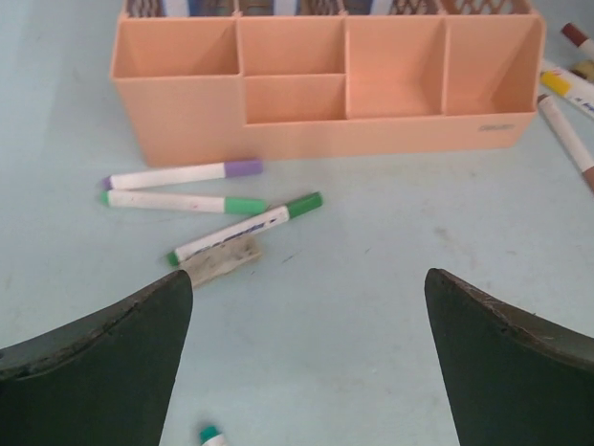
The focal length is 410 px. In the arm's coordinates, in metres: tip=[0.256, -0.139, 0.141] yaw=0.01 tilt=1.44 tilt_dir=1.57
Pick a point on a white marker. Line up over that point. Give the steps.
White marker: pixel (118, 198)
Spot straight below the gripper: (289, 369)
Offset right in the image ~ -0.131 m
Offset up in the image ~ 0.118 m
Image right, in the arm's axes = (cos(yaw), sin(yaw)) = (cos(0.01), sin(0.01)) = (1.000, 0.010)
Image up, in the arm's axes = (-sin(yaw), cos(yaw)) = (-0.010, 1.000)
Move = offset right * image right + offset up * image up = -0.131 * (1.000, 0.010) + 0.118 * (-0.010, 1.000) = (-0.132, 0.117) m
Target = tip + move = (0.256, -0.139) + (-0.132, 0.117) = (0.124, -0.022) m
Length of the move = sqrt((-0.132)**2 + 0.117**2) = 0.176 m
Lined up before the move (within 0.02 m)? 0.176 >= 0.02, so no
